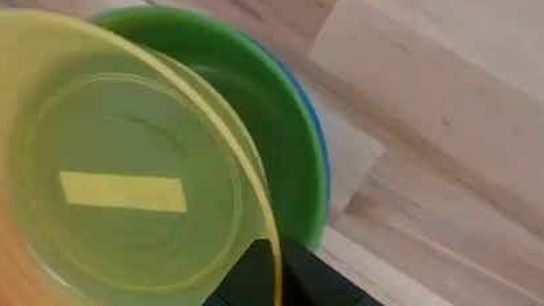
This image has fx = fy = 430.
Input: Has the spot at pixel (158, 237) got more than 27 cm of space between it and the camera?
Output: No
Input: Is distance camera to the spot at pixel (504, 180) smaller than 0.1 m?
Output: No
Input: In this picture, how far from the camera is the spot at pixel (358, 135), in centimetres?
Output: Roughly 19.1 cm from the viewpoint.
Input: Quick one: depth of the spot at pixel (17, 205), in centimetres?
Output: Close to 14.5 cm.
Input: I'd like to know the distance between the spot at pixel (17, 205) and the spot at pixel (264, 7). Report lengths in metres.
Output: It's about 0.126 m.
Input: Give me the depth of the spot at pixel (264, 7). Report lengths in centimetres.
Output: Depth: 19.0 cm.
